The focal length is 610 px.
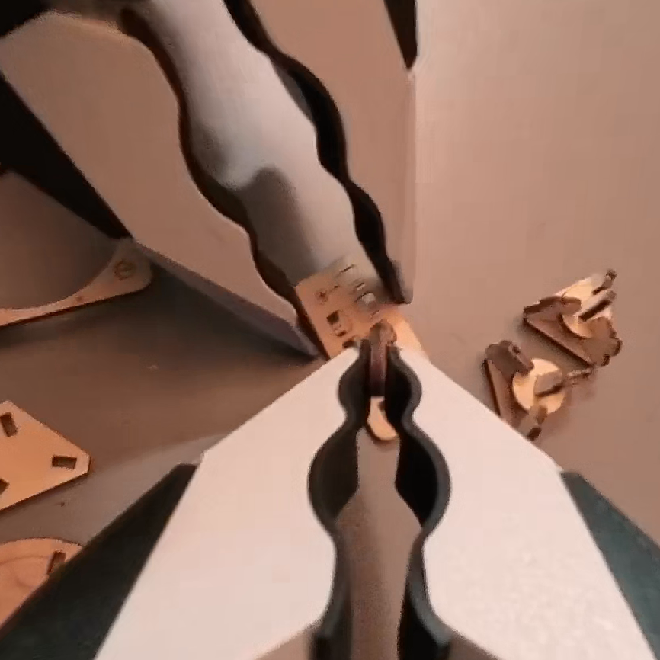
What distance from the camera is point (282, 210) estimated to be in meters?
0.199

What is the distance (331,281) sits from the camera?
19.2 centimetres

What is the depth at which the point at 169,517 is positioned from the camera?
0.085m

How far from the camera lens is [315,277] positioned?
192 millimetres

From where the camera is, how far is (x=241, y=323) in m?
0.187

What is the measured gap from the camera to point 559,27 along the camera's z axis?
0.232 metres

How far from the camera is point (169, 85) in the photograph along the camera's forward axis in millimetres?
128

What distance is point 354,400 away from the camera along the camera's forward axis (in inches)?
4.66

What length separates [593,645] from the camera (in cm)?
6.2
